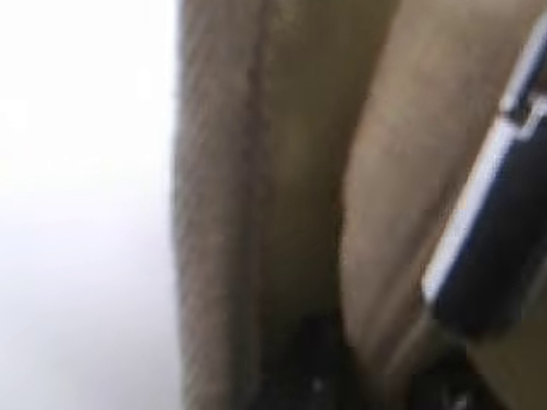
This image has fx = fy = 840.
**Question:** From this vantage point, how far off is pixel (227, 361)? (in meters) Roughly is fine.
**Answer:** 0.10m

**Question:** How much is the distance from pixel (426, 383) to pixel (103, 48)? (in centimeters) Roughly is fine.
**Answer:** 26cm

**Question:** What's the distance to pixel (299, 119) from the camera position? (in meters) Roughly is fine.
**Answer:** 0.09m

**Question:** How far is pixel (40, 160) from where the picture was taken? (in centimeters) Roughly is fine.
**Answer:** 27cm

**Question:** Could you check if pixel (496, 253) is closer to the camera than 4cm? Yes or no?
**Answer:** no

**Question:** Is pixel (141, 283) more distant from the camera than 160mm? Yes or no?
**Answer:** yes

